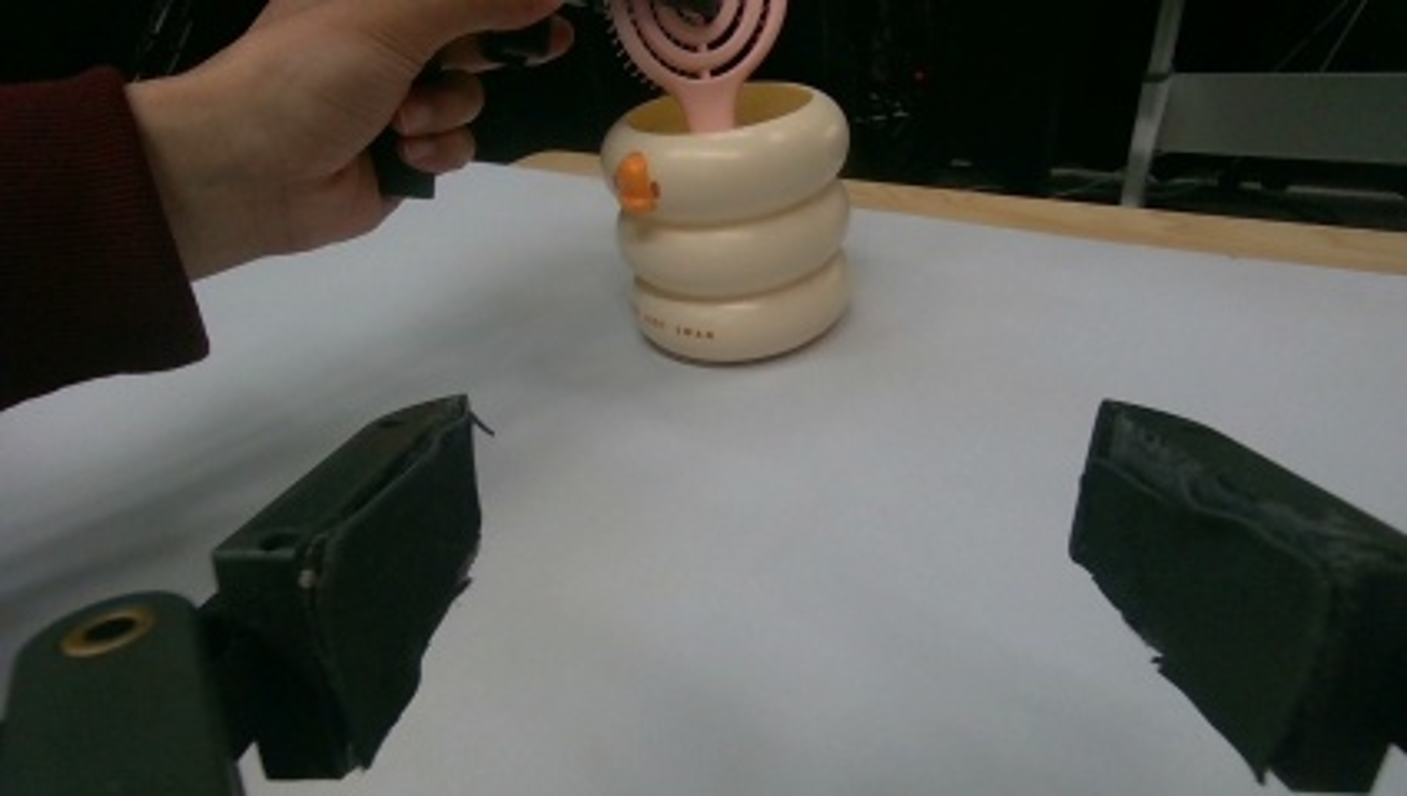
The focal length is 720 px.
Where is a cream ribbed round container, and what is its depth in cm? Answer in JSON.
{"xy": [735, 207], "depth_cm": 27.1}
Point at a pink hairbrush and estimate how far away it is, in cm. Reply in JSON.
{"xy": [695, 44], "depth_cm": 26.8}
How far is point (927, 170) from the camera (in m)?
1.990
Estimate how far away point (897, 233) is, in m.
0.404
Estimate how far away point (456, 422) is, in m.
0.086
